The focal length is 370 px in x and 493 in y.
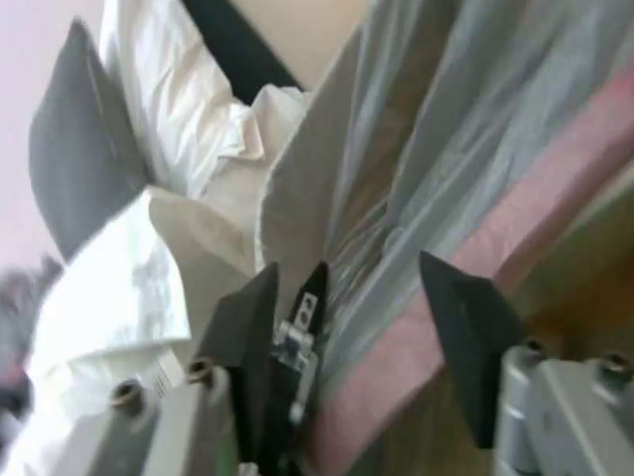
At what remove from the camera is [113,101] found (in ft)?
2.34

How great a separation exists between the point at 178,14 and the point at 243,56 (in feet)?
0.46

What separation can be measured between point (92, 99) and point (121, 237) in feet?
1.38

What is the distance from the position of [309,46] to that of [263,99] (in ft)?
0.46

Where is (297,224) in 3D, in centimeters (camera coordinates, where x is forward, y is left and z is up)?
(27.3, 1.4, 0.7)

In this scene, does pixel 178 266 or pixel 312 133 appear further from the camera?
pixel 178 266

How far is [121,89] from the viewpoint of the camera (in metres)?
0.73

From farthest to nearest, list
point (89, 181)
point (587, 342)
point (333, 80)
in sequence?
point (89, 181)
point (587, 342)
point (333, 80)

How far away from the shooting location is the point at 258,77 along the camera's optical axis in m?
0.83

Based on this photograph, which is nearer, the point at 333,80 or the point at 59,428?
the point at 333,80

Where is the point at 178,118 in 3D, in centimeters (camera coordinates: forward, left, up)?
(71.1, 26.3, 17.0)

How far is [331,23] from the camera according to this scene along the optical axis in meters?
0.78

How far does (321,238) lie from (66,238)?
708mm

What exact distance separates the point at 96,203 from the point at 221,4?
404 mm

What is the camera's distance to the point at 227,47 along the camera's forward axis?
804mm

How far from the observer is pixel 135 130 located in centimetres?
73.5

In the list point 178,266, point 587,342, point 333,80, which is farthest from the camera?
point 587,342

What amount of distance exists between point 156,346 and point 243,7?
61.5cm

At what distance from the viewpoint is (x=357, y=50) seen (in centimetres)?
23.5

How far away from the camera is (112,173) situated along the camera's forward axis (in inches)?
27.76

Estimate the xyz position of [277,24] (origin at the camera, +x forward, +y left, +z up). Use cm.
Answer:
(81.6, 8.5, 34.9)

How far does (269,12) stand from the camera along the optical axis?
2.648 ft

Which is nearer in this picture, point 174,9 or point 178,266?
point 178,266
